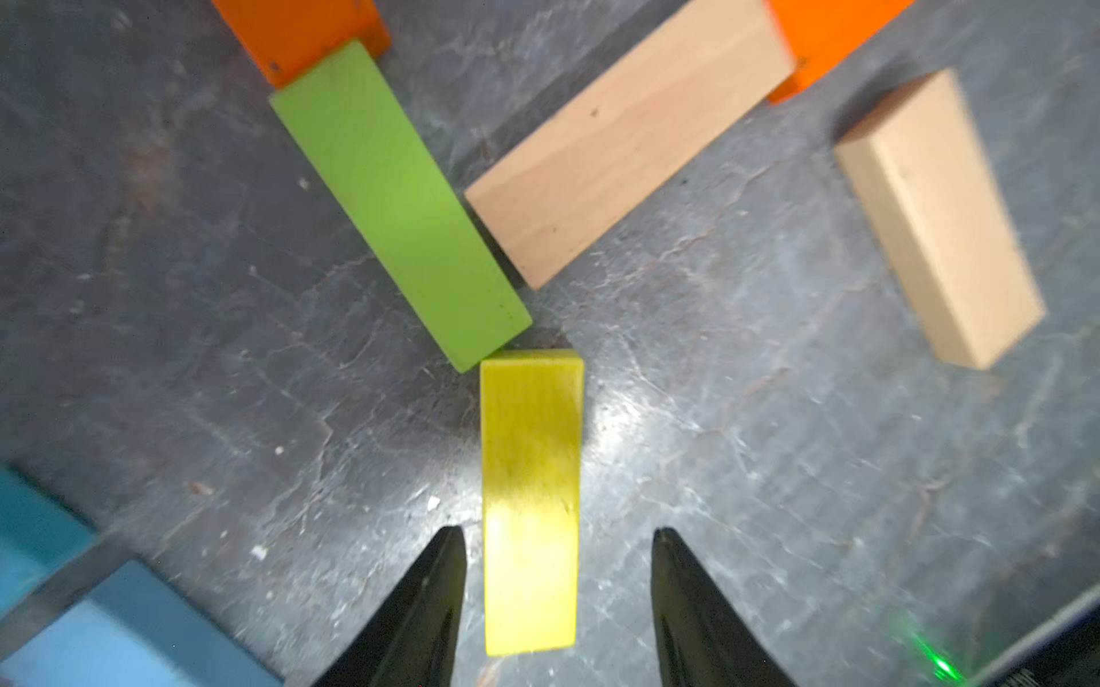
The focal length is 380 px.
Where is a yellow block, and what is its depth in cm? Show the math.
Pixel: (533, 382)
Edge pixels: (532, 351), (532, 650)
Size in the image = 650 - 351 = 299 px
Physical size ≈ 9.1 cm
Depth = focal length × physical size / size in the image = 380 × 9.1 / 299 = 11.6 cm
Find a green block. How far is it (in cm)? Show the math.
Pixel: (338, 108)
Edge pixels: (364, 236), (446, 179)
Size in the image = √((446 - 364)² + (236 - 179)²) = 100 px
Physical size ≈ 2.4 cm
Depth = focal length × physical size / size in the image = 380 × 2.4 / 100 = 9.1 cm
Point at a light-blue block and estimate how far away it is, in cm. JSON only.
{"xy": [132, 638], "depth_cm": 10.0}
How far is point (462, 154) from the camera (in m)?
0.106
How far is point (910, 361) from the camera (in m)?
0.142
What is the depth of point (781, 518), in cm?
14.5
